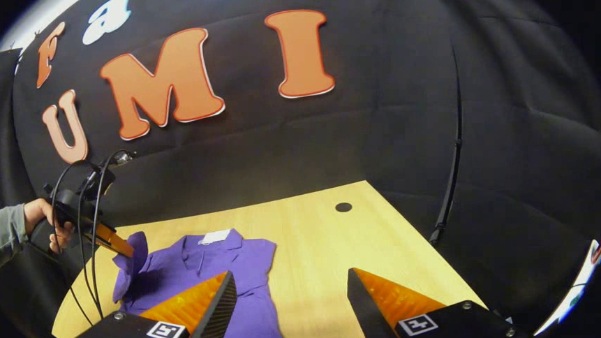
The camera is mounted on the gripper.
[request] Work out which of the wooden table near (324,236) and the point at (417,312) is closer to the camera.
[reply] The point at (417,312), it seems.
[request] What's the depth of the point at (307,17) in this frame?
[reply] It's about 46.7 centimetres away.
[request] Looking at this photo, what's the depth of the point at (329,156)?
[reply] 72.0 centimetres, roughly.
